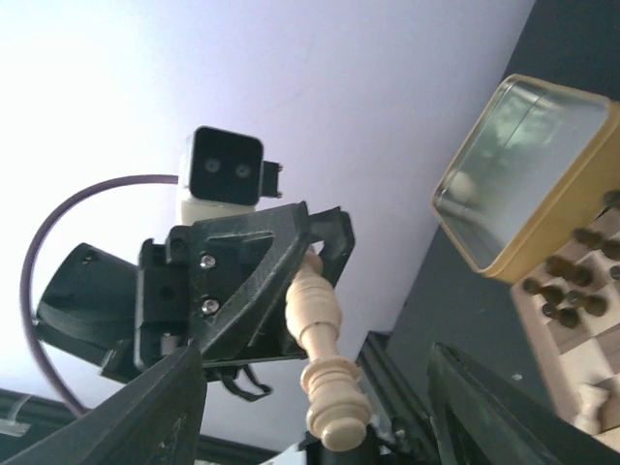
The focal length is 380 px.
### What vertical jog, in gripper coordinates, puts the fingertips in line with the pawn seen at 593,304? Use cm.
9.5cm down

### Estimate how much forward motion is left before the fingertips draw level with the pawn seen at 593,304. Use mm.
156mm

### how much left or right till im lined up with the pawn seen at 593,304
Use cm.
20.4cm to the right

